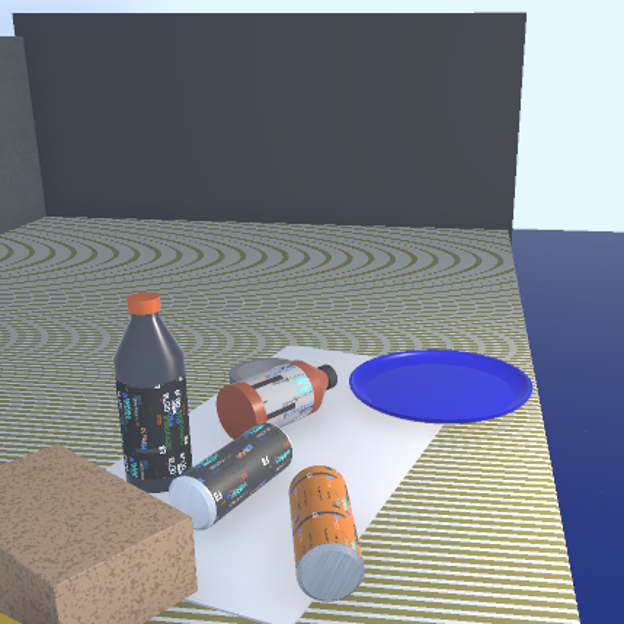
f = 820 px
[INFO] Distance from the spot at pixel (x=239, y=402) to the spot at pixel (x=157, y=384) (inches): 5
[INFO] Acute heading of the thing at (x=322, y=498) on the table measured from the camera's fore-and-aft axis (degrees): 4
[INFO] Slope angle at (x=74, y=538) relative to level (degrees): 0
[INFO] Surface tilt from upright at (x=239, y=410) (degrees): 0
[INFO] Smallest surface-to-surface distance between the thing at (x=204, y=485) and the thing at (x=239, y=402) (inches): 1
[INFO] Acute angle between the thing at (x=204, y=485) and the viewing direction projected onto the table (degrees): 31
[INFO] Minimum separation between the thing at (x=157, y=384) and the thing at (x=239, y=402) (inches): 3
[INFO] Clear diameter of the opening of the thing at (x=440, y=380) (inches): 9
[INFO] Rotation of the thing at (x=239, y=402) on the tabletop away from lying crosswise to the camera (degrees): 46
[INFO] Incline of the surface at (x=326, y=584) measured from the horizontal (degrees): 90
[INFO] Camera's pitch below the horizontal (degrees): 17
